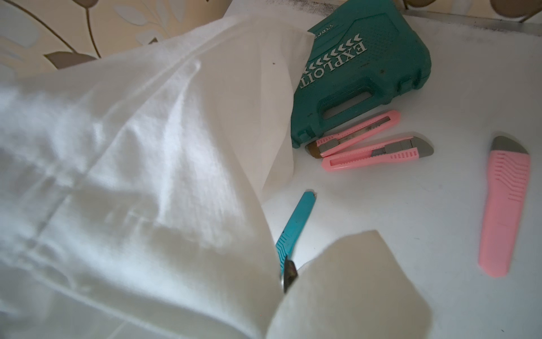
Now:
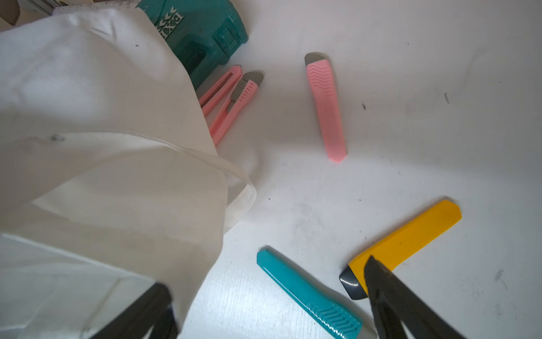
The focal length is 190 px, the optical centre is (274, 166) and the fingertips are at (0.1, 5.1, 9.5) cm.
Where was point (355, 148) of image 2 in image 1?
[520, 270]
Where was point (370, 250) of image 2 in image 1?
out of view
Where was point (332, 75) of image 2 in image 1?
[527, 178]
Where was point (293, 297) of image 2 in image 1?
out of view
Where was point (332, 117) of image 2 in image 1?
[508, 226]
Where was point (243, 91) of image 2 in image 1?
[400, 152]
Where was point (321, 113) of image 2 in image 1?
[492, 215]
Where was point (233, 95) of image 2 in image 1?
[388, 147]
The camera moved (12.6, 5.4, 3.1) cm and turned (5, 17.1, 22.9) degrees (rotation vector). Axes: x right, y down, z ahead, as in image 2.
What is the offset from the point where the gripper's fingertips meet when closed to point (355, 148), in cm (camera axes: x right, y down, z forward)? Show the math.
Same point in image 1: (520, 270)
Lens distortion: small
Without the rotation = (520, 270) rotated by (-5, -17.1, -22.9) degrees = (429, 190)
Parallax in x = 429 - 355 = 74 px
Pixels from centre = 429 - 274 = 155 px
Depth = (focal length · move right - pixels from centre · move ahead) / parallax = (190 · 12.6 - 155 · 3.1) / 74 = (2394 - 480.5) / 74 = 1913.5 / 74 = 25.9 cm
Right of the camera ≈ 10.9 cm
Down from the camera ≈ -2.3 cm
From the fingertips = (right, down, depth) - fingertips = (10.9, -2.3, 25.9) - (0.1, 5.1, 9.5) = (10.8, -7.4, 16.4) cm
Would the fingertips close on that exact spot? no
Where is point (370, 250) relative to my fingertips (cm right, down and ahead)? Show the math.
Same point in image 1: out of view, so can't triangulate
Depth by eye ≈ 22.9 cm
Right of the camera ≈ 11.5 cm
Down from the camera ≈ 9.4 cm
From the fingertips = (right, down, depth) - fingertips = (11.5, 9.4, 22.9) - (0.1, 5.1, 9.5) = (11.4, 4.3, 13.4) cm
Would the fingertips close on that exact spot? no
